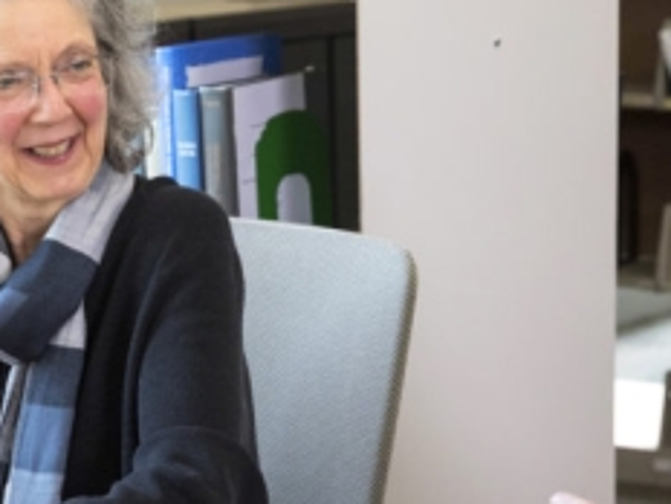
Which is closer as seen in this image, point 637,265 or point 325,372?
point 325,372

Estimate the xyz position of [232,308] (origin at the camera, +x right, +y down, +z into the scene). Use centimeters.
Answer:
(-10, 5, 203)

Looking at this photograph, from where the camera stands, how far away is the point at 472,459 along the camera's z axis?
2.72 metres

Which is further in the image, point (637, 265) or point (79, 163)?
point (637, 265)

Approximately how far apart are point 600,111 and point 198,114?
1.64 feet

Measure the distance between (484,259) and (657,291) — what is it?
2.22 metres

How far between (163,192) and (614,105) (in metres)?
0.75

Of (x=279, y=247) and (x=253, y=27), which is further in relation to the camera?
(x=253, y=27)

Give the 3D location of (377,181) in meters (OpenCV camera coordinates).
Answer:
(0.05, -0.09, 2.66)

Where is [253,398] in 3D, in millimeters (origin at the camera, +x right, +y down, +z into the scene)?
(-85, 152, 2203)

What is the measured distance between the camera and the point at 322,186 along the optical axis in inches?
113

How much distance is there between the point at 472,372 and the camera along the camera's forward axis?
2707mm

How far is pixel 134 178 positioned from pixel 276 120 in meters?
0.63

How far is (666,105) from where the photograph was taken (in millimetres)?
4785

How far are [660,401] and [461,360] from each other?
2345mm

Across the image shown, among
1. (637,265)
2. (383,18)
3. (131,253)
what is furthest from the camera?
(637,265)

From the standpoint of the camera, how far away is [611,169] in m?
2.67

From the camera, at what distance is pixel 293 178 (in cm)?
280

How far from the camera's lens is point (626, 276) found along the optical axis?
491 cm

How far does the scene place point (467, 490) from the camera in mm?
2722

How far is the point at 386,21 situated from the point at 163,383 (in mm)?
793

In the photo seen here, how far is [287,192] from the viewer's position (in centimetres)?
279

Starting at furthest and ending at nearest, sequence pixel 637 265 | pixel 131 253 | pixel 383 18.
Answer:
1. pixel 637 265
2. pixel 383 18
3. pixel 131 253
